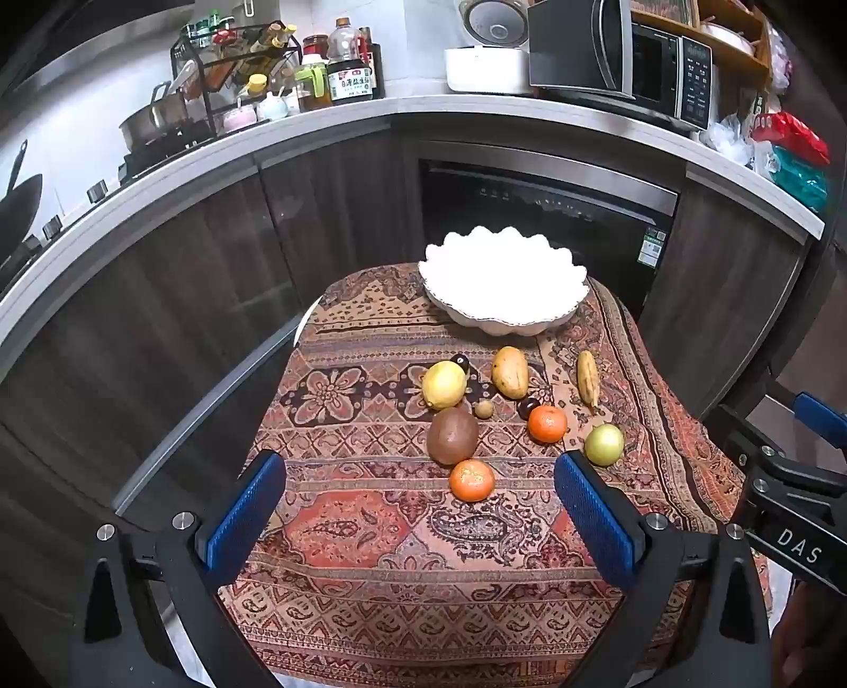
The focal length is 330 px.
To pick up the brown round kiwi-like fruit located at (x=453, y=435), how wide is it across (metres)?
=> around 0.055m
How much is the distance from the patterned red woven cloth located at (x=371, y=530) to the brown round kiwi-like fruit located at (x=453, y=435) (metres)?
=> around 0.134m
